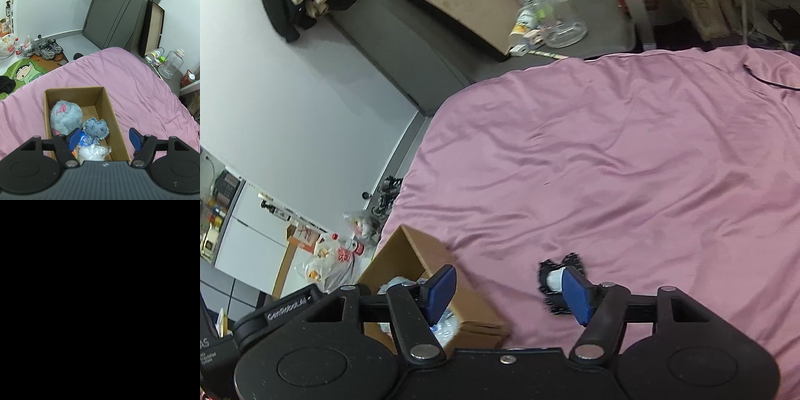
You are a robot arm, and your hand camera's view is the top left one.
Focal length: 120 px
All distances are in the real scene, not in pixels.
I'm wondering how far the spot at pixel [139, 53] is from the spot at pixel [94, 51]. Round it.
about 74 centimetres
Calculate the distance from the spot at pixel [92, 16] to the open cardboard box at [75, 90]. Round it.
about 140 centimetres
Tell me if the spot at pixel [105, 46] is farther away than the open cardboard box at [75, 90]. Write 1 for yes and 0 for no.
1
